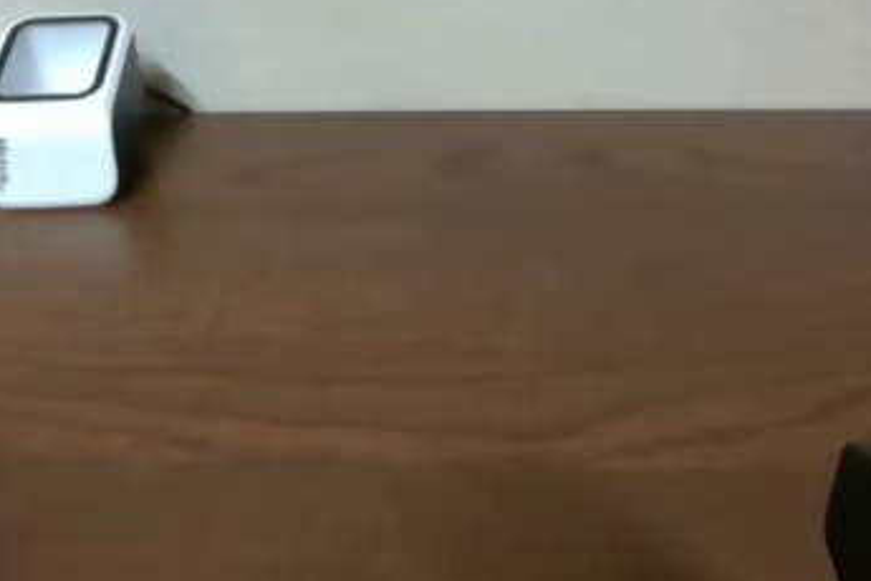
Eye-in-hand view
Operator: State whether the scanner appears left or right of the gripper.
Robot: left
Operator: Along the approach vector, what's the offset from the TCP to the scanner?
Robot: 38.8 cm
